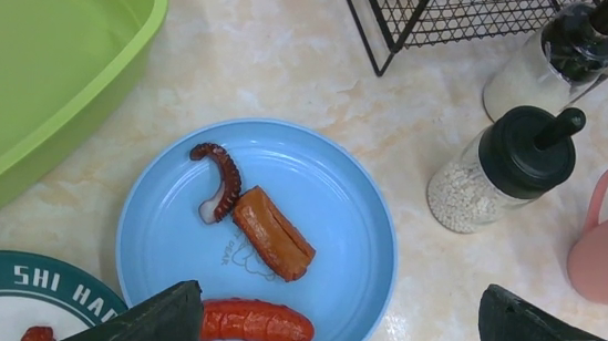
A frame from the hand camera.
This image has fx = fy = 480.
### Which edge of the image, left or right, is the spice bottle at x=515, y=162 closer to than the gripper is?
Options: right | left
right

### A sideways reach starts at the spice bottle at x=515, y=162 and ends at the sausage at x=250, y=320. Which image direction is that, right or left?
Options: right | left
left

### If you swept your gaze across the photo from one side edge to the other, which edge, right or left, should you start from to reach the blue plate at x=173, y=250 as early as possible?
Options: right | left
left

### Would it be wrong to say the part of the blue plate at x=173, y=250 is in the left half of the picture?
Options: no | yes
no

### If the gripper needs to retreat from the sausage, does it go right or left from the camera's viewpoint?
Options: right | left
right

